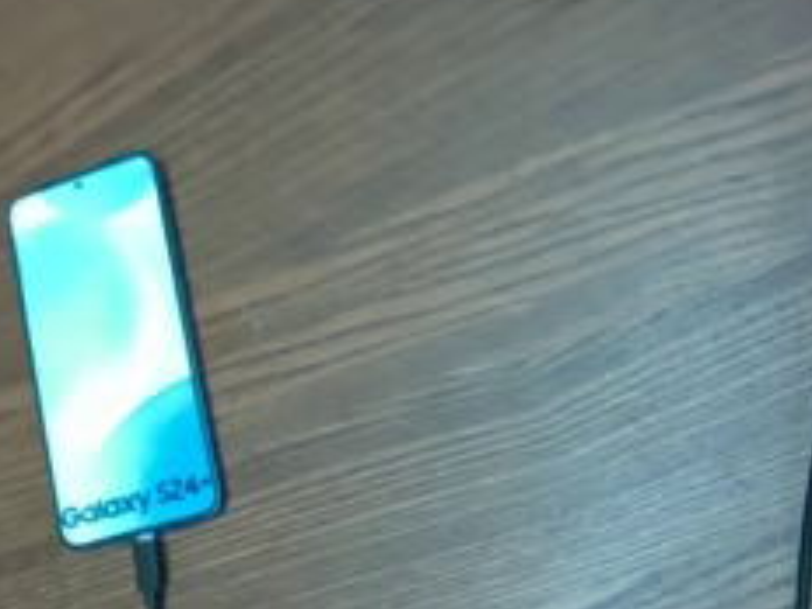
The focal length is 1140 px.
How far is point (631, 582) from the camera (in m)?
0.41
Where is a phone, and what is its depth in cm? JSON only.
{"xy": [127, 435], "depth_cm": 47.0}
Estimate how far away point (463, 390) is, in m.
0.44
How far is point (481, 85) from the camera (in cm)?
44.6
